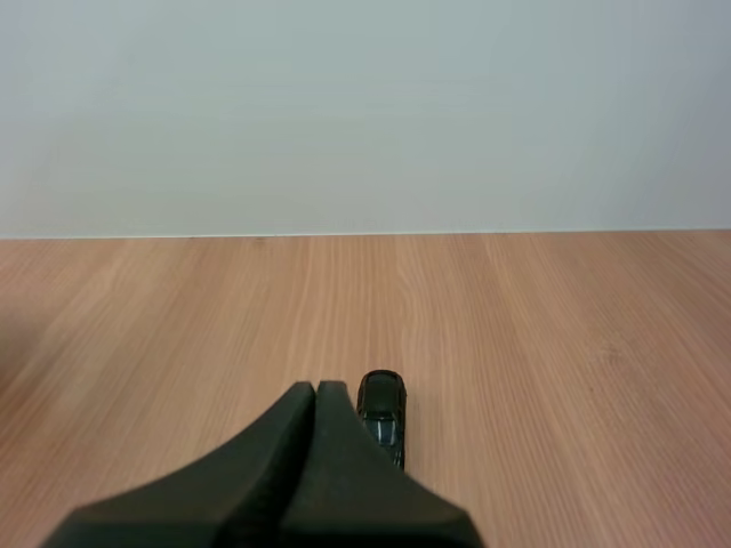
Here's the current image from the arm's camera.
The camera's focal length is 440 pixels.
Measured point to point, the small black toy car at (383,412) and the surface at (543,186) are 27cm apart.
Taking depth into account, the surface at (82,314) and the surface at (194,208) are 13cm apart.
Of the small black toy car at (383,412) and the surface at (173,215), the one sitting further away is the surface at (173,215).
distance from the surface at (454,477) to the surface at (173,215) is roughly 34cm
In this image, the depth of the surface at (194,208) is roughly 42cm.
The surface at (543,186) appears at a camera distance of 40cm.
